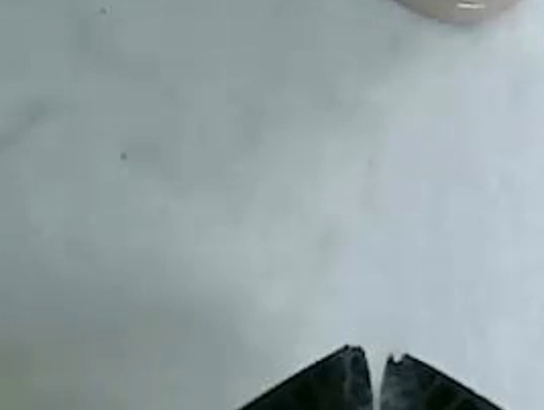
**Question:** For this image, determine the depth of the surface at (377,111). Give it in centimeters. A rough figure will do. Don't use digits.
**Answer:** seventeen centimetres

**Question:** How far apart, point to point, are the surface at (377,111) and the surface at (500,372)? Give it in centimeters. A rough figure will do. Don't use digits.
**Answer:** five centimetres

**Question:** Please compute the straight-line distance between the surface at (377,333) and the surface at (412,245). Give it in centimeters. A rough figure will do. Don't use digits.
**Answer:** two centimetres

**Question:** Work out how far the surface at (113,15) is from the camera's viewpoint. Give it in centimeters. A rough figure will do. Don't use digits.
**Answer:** seventeen centimetres

